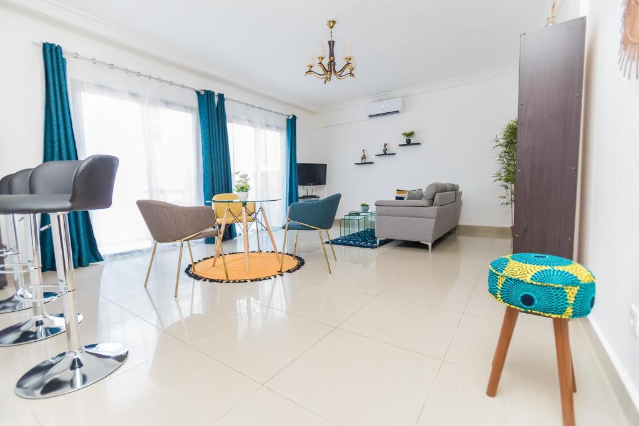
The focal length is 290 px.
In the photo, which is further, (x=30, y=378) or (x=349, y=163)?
(x=349, y=163)

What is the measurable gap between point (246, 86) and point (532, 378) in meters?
5.31

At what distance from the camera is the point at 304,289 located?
251 cm

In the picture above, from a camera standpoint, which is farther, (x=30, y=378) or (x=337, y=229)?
(x=337, y=229)

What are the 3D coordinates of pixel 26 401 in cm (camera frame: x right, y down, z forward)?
(-126, 81, 124)

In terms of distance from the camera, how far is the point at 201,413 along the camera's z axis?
115cm

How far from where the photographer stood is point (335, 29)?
353 cm

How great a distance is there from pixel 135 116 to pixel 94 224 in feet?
4.86

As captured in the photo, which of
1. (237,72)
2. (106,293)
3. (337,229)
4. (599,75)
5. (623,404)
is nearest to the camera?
(623,404)

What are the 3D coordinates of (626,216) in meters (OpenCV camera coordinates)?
(1.31, 0.01, 1.23)

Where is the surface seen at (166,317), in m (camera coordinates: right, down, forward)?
(-1.07, 0.73, 2.02)

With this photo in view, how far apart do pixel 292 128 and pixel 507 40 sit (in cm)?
399

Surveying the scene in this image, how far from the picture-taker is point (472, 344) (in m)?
1.60

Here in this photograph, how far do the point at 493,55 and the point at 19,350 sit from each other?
238 inches

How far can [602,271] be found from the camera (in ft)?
5.03

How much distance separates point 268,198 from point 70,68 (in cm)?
355

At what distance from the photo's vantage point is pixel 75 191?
1275mm

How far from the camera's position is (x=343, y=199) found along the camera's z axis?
689 cm

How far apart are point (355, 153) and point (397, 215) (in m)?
3.01

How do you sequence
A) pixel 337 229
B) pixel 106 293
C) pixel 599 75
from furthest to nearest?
1. pixel 337 229
2. pixel 106 293
3. pixel 599 75

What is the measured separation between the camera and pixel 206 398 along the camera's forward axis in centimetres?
124

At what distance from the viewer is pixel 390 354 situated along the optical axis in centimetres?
153

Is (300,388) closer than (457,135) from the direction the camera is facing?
Yes
